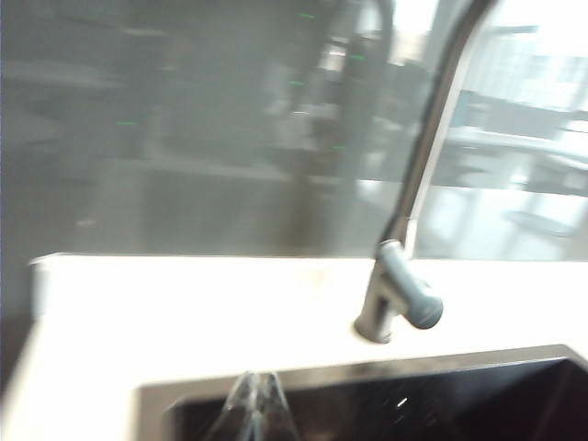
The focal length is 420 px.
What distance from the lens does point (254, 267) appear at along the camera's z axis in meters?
0.465

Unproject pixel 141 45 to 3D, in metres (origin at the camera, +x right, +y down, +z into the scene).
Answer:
(-0.146, -0.160, 0.381)

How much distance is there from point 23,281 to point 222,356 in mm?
204

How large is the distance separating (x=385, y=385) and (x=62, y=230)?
342 mm

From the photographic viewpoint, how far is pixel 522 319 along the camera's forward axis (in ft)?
1.880

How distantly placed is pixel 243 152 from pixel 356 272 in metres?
0.201

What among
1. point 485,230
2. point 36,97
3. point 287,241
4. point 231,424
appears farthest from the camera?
point 485,230

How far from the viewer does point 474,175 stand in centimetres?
56.2

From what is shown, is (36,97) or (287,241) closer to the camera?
(36,97)

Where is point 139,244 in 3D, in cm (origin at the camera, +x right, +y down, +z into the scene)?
(-16.9, 2.4, 43.5)

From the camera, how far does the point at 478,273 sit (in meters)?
0.603

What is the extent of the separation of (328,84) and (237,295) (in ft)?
0.826

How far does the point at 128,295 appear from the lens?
42.3cm

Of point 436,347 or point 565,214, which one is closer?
point 436,347

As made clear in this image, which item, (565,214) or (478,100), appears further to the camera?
(565,214)

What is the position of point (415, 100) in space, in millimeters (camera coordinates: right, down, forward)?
(134, -142, 491)

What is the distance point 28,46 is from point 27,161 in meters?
0.097

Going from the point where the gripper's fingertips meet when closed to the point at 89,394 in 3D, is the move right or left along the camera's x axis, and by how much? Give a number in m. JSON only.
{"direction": "left", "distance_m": 0.158}

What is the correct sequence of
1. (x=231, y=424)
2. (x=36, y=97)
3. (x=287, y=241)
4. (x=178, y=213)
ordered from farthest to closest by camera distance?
(x=287, y=241), (x=178, y=213), (x=36, y=97), (x=231, y=424)

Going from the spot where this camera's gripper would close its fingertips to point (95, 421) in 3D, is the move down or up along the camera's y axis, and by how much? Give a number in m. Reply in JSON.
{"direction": "down", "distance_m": 0.108}

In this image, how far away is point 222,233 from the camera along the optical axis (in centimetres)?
46.6

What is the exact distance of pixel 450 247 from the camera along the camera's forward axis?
1.955ft

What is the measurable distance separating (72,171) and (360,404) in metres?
0.346

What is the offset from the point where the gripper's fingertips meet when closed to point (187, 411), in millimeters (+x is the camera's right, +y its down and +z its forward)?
(-81, 112, 237)

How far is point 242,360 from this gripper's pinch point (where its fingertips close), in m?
0.323

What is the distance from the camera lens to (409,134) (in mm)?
504

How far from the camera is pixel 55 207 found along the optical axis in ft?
1.284
